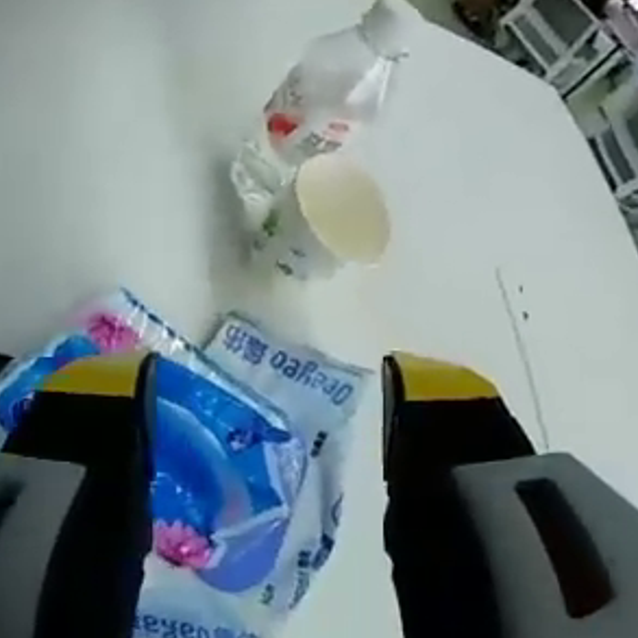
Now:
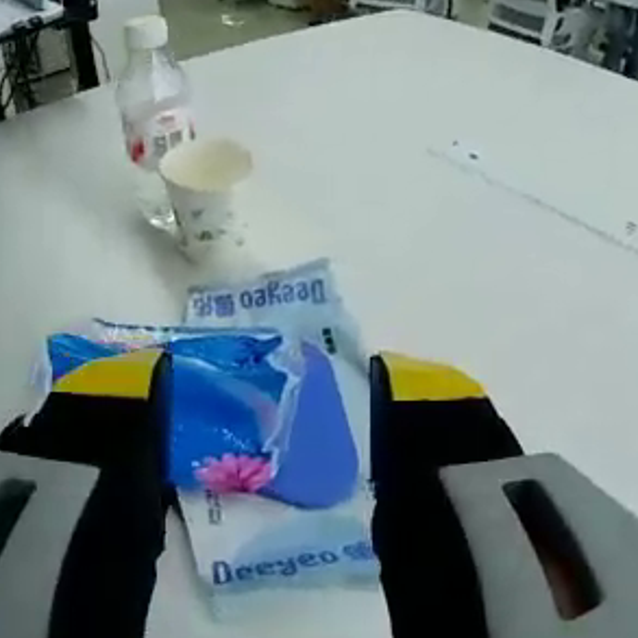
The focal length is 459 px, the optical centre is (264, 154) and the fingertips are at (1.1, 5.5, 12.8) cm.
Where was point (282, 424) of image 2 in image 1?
[245, 531]
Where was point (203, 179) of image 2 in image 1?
[331, 233]
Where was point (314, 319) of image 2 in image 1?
[320, 416]
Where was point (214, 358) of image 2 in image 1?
[218, 419]
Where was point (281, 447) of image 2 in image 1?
[231, 548]
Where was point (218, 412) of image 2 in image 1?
[192, 476]
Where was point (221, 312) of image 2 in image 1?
[247, 355]
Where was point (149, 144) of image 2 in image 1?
[301, 133]
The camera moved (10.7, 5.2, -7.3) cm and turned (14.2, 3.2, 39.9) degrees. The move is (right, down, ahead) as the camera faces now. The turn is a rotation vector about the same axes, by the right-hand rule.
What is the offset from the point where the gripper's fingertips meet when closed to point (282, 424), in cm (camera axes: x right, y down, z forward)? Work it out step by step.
Match in image 1: (245, 531)
Lens distortion: too large to triangulate
Depth: about 19.6 cm
Right of the camera: about 0.9 cm
Down from the camera: about 13.2 cm
Offset = (right, down, depth) - fingertips = (0.9, 13.2, 19.6) - (1.1, 5.5, 12.8) = (-0.2, 7.7, 6.8) cm
Would the fingertips close on that exact spot? no
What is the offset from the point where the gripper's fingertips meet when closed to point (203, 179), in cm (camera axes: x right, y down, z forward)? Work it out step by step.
Match in image 1: (331, 233)
Lens distortion: small
Without the rotation = (331, 233) rotated by (-14.2, -3.2, -39.9) degrees = (386, 289)
Disparity in x = 386 - 203 = 183 px
Pixels from centre = 386 - 264 = 122 px
Depth = (focal length * move right - pixels from centre * move ahead) / disparity = (459 * 10.7 - 122 * (-7.3)) / 183 = (4911.3 - (-890.6)) / 183 = 5801.9 / 183 = 31.7 cm
Right of the camera = (x - centre x) * depth / focal length = (203 - 264) * 31.7 / 459 = -4.2 cm
Down from the camera = (y - centre y) * depth / focal length = (179 - 154) * 31.7 / 459 = 1.7 cm
Offset = (right, down, depth) - fingertips = (-4.2, 1.7, 31.7) - (1.1, 5.5, 12.8) = (-5.3, -3.8, 18.9) cm
Would the fingertips close on that exact spot? no
